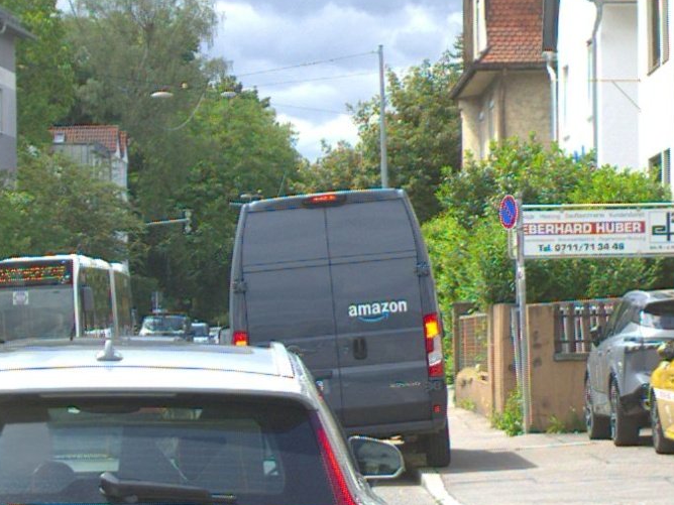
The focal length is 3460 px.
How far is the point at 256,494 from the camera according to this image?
1061cm

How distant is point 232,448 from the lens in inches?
418

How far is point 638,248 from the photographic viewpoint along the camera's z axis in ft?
155

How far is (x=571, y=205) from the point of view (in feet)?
155

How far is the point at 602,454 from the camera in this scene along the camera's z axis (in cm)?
3458

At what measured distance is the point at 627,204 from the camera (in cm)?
5117

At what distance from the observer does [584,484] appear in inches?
1217

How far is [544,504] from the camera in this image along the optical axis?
92.5 feet

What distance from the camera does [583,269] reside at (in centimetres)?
4845
